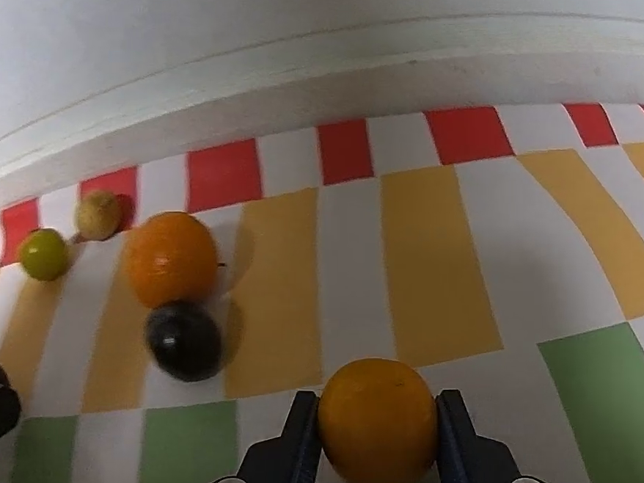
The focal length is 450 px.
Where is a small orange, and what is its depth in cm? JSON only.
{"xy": [376, 423], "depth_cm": 10.4}
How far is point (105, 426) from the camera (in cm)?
14.6
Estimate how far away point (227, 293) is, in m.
0.184
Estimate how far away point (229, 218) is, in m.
0.216
